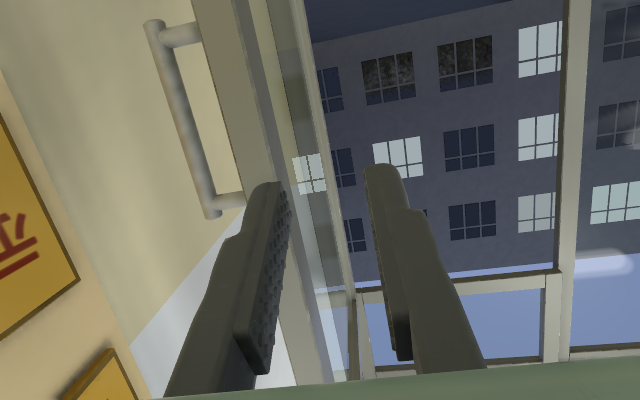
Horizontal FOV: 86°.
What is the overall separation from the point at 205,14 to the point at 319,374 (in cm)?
23.8

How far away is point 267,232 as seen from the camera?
9.4cm

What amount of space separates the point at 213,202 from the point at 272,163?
53mm

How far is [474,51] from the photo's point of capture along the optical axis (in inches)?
512.41

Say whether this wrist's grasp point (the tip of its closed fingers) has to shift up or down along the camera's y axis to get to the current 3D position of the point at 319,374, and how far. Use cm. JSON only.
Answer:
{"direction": "down", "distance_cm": 13.8}

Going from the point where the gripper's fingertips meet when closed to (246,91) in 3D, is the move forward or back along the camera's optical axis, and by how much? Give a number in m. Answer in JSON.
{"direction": "forward", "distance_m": 0.050}

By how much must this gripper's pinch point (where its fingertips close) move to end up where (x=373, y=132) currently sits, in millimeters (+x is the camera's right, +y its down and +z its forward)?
(2239, -2816, 14303)

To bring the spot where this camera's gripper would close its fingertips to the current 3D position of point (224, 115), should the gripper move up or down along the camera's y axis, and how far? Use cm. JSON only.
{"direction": "up", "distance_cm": 3.5}

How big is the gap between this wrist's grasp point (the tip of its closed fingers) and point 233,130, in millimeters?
81

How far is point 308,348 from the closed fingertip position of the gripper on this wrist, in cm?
15.8

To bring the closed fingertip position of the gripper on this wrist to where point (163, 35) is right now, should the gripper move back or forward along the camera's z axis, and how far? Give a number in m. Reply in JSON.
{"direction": "forward", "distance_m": 0.055}

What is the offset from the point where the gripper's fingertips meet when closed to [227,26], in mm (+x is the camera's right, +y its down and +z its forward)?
(-49, -76, 39)

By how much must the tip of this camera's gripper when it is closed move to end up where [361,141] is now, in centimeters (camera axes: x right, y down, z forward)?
(175.8, -247.0, 1448.4)

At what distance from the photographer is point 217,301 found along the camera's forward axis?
76 millimetres

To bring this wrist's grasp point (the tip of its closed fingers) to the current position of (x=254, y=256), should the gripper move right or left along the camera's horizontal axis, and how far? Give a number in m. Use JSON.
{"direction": "left", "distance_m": 0.019}

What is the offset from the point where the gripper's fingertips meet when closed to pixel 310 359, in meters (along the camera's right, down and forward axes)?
(-0.009, 0.125, 0.110)

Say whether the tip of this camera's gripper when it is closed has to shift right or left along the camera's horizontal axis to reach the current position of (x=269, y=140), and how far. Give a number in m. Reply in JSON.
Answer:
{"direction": "left", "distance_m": 0.031}

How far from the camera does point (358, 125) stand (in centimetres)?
1440.0

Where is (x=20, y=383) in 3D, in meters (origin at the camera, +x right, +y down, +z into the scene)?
(-0.178, 0.109, 0.205)
